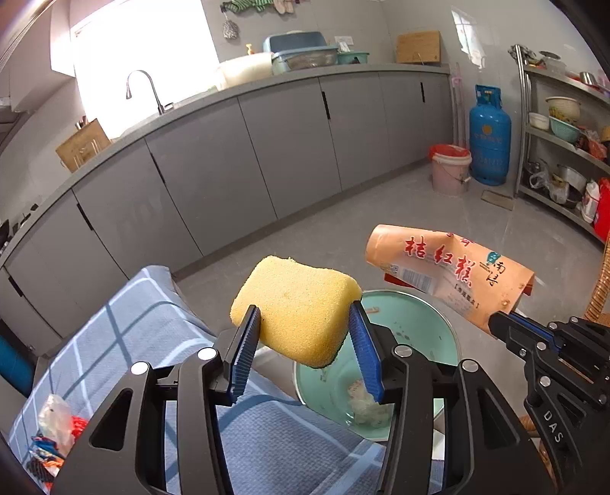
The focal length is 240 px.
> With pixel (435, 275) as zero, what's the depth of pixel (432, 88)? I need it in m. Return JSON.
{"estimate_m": 1.007}
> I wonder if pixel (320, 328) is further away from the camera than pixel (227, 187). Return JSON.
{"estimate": false}
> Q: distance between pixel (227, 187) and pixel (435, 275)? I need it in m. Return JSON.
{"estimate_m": 0.991}
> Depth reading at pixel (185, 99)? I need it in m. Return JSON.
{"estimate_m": 1.110}
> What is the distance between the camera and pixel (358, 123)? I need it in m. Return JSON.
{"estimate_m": 1.118}
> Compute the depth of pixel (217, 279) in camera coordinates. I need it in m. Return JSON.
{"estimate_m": 1.079}
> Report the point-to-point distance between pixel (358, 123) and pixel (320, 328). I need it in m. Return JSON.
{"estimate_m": 1.280}
